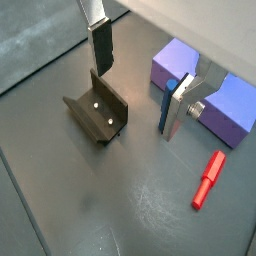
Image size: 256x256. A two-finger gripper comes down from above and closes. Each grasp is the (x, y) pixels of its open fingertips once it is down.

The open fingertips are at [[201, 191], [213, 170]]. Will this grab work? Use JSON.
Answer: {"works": false, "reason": "too_narrow"}

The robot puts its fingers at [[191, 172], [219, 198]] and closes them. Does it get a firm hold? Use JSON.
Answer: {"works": true}

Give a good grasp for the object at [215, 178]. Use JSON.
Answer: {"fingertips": [[196, 170], [218, 191]]}

